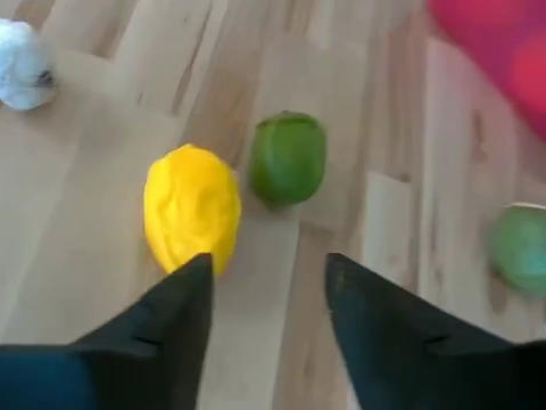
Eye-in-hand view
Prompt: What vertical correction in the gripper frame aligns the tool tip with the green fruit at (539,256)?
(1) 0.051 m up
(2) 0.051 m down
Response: (2) 0.051 m down

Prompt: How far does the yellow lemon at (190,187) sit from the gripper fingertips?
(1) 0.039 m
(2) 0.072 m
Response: (2) 0.072 m

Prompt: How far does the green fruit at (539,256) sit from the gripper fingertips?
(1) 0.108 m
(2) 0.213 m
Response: (2) 0.213 m

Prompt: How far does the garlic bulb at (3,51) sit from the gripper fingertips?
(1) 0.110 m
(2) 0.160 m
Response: (2) 0.160 m

